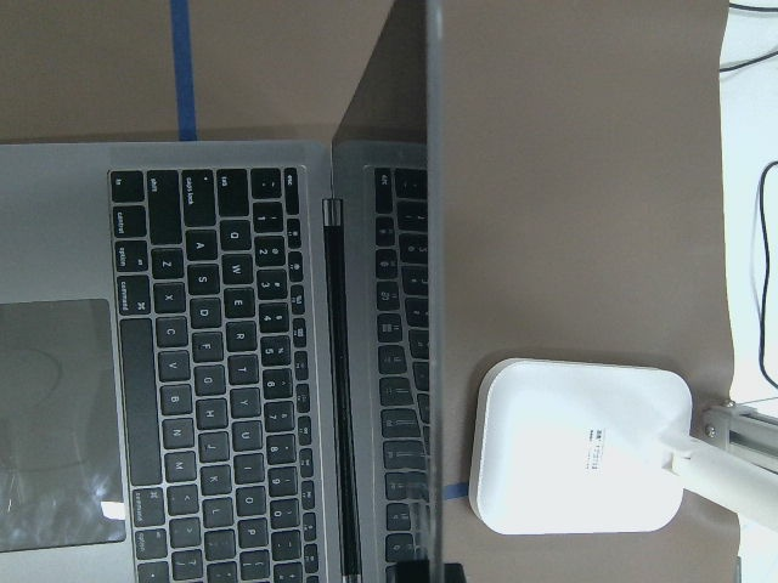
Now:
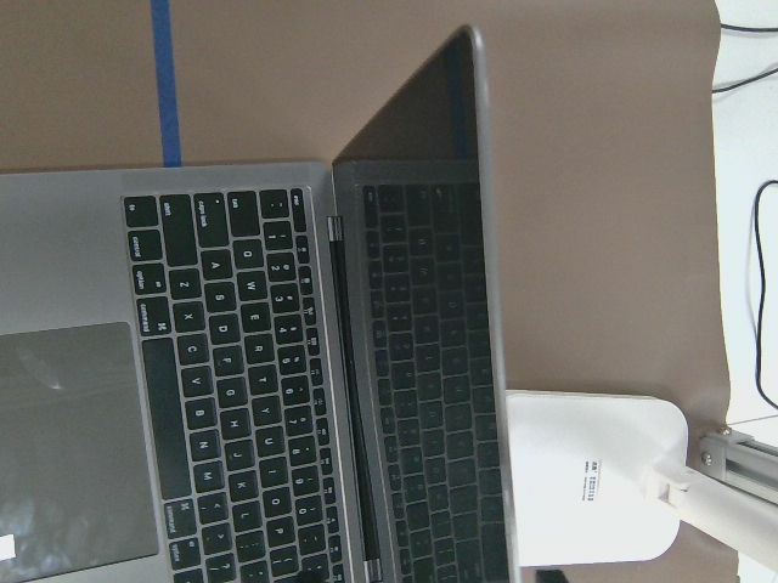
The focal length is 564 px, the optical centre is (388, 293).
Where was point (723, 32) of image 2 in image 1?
[731, 12]
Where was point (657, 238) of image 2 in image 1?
[662, 215]
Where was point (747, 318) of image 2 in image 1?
[751, 298]
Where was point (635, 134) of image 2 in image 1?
[641, 111]
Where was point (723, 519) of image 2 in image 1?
[730, 488]
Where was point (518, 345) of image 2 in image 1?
[525, 319]
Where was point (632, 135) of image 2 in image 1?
[639, 112]
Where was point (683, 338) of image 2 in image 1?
[689, 315]
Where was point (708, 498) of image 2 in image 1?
[714, 469]
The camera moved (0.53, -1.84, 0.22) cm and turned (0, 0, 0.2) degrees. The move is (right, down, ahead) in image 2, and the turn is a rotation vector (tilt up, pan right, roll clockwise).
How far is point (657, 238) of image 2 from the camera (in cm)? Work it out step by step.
In image 1: (662, 215)
Lens distortion: small
Without the rotation = (662, 215) rotated by (0, 0, -0.2) degrees = (662, 214)
Disparity in y = 214 − 238 = -24 px
Pixels from centre = 214 − 293 = -79 px
Depth = (focal length × move down − pixels from centre × move ahead) / disparity = (564 × (-1.84) − (-79) × 0.22) / (-24) = (-1037.76 − (-17.38)) / (-24) = -1020.38 / (-24) = 42.5 cm
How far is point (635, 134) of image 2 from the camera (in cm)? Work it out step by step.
In image 1: (641, 111)
Lens distortion: small
Without the rotation = (641, 111) rotated by (0, 0, -0.2) degrees = (640, 110)
Disparity in y = 110 − 134 = -24 px
Pixels from centre = 110 − 293 = -183 px
Depth = (focal length × move down − pixels from centre × move ahead) / disparity = (564 × (-1.84) − (-183) × 0.22) / (-24) = (-1037.76 − (-40.26)) / (-24) = -997.5 / (-24) = 41.6 cm
